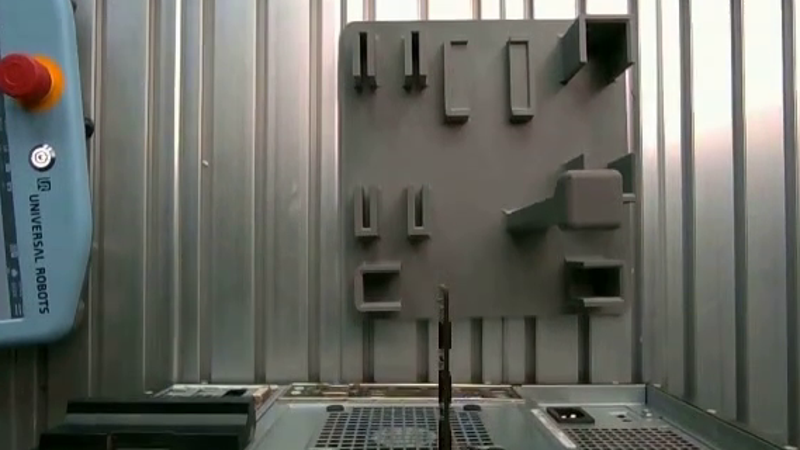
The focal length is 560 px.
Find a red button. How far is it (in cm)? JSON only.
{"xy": [21, 78], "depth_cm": 34.6}
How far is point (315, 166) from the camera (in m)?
0.407
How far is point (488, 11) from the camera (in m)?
0.413
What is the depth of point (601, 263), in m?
0.368
